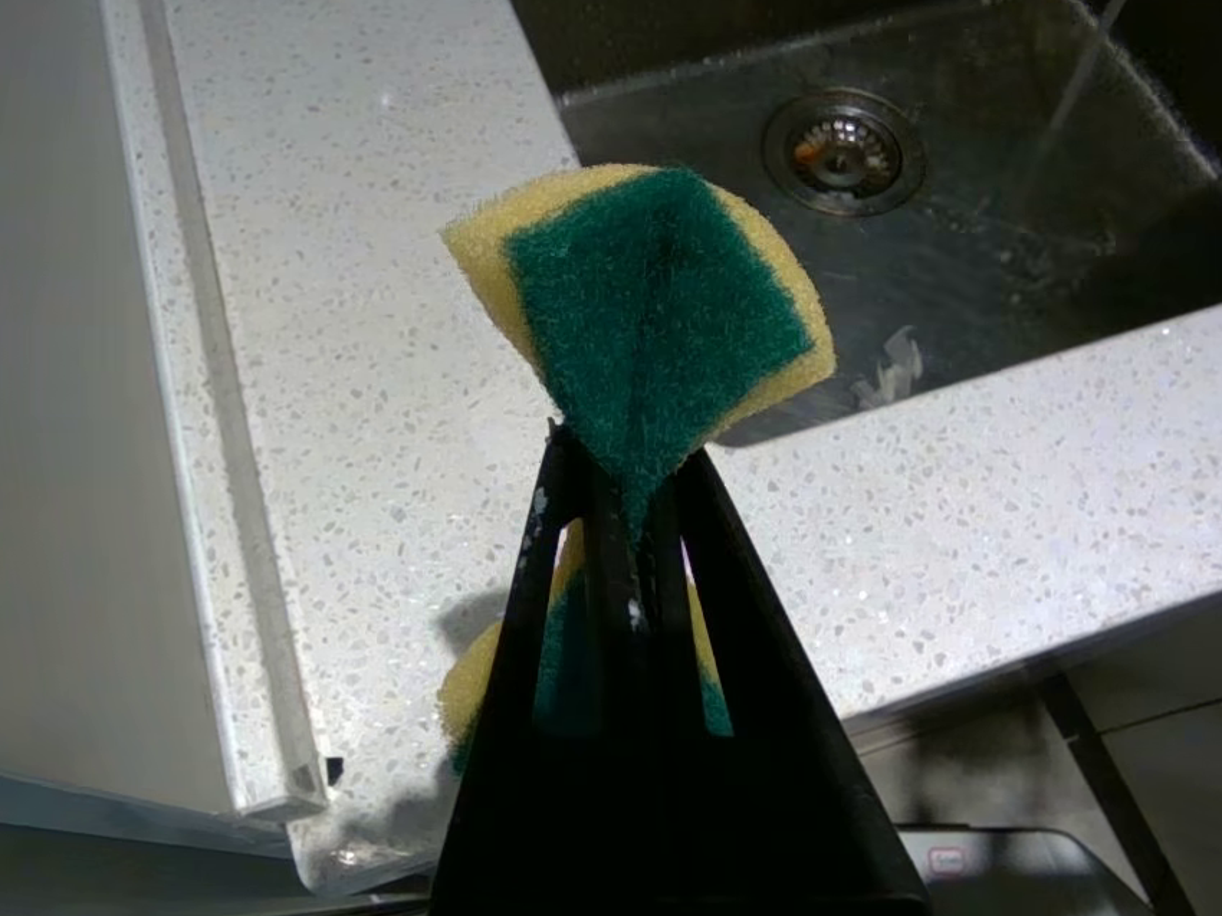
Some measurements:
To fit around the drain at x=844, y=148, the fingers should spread 111 mm.
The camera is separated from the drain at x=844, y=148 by 655 mm.
